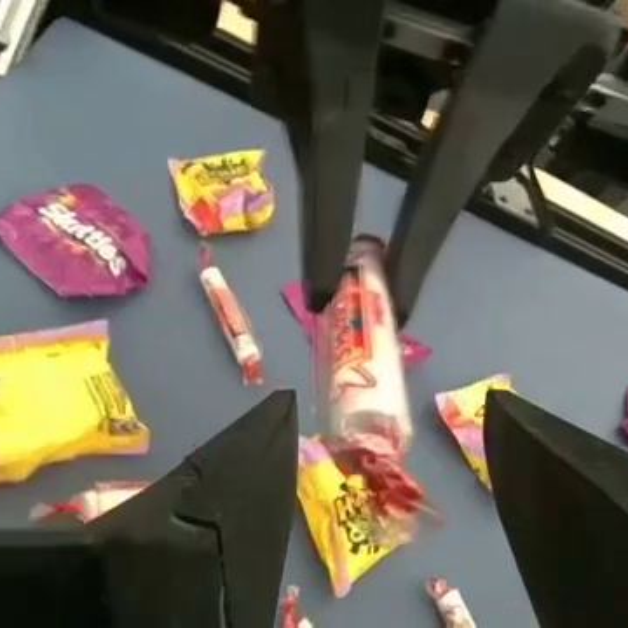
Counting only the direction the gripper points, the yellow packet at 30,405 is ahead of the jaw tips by 10.1cm.
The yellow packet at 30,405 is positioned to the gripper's left.
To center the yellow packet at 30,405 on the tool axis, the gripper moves 13.5cm left and 5.6cm down.
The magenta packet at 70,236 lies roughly 25.4cm from the fingertips.
